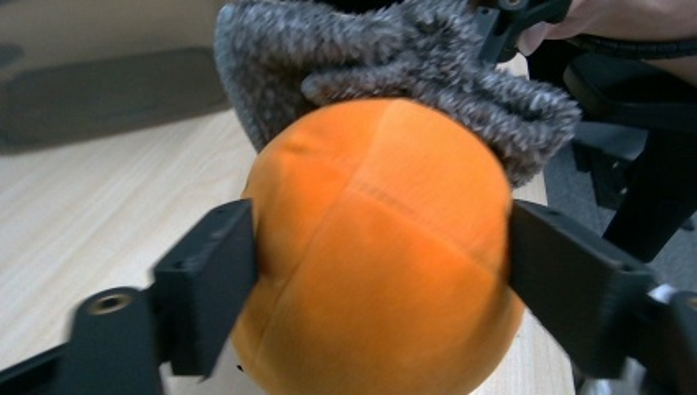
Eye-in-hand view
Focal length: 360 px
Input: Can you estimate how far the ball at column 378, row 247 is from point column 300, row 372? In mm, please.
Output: The distance is about 36 mm.
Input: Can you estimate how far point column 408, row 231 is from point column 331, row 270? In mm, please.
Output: The distance is about 20 mm.
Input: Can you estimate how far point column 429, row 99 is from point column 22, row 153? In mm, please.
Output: The distance is about 298 mm.
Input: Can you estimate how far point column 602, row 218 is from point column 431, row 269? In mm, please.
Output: The distance is about 1304 mm.
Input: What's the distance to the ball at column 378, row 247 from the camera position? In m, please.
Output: 0.084 m from the camera.
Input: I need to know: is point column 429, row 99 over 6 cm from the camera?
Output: Yes
